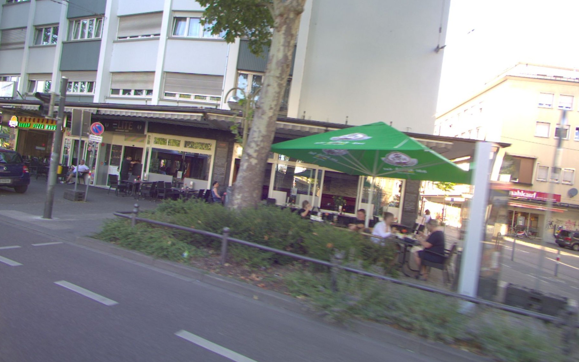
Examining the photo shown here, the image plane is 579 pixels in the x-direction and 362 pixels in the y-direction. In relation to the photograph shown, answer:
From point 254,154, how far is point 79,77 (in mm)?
14930

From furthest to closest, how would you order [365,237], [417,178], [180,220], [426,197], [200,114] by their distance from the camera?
[426,197] > [200,114] > [417,178] > [365,237] > [180,220]

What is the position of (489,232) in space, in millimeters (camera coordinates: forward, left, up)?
(4599, -2880, -719)

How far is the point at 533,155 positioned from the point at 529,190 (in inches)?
159

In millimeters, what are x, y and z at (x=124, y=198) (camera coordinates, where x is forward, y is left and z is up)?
(13566, 7159, -726)

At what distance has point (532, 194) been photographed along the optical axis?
1233 inches

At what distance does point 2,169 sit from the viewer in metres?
10.2

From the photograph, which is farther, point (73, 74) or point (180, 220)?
point (73, 74)

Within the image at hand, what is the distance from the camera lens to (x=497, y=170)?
4642mm

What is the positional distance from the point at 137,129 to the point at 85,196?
4889 mm

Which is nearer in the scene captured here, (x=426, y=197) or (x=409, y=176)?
(x=409, y=176)

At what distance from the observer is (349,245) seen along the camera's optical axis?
5072mm

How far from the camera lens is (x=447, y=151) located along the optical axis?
12269mm

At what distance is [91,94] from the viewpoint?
1634cm

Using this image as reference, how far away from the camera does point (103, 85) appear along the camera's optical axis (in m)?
15.9

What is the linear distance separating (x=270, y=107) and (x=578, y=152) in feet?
128

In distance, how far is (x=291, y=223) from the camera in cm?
599

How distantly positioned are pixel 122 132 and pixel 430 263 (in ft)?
48.4

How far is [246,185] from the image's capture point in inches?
278

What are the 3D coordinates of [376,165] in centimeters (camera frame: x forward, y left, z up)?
(776, -212, 35)

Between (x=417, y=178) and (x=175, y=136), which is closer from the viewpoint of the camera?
(x=417, y=178)

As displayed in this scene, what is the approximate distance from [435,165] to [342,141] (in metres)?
3.02

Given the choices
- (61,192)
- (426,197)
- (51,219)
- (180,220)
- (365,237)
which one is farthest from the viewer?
(426,197)
